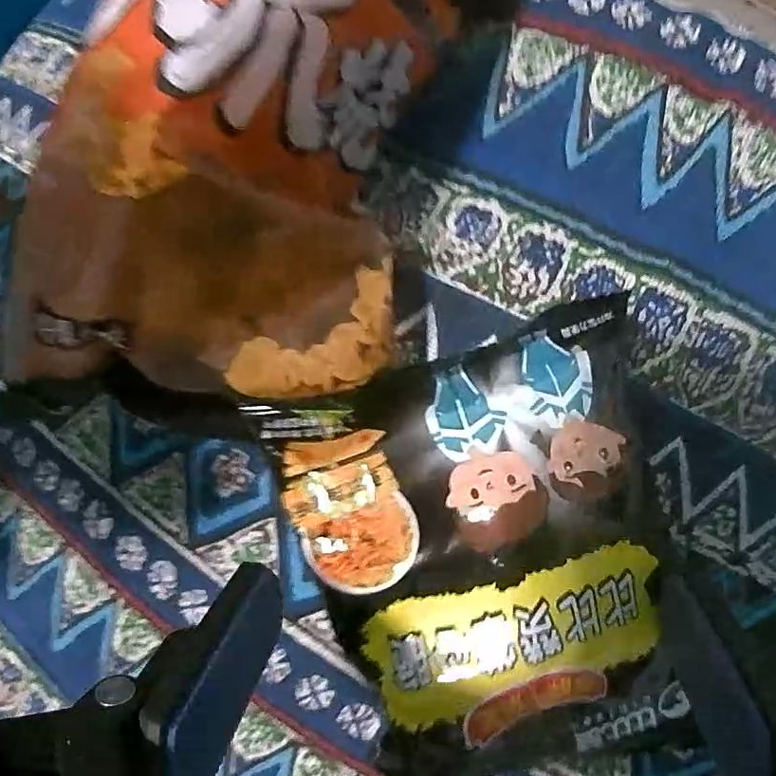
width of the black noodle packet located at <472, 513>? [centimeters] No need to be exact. 7 centimeters
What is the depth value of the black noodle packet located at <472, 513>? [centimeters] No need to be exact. 12 centimeters
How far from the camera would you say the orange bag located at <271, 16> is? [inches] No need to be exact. 4 inches
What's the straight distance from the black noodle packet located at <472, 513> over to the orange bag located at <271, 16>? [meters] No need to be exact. 0.11 meters
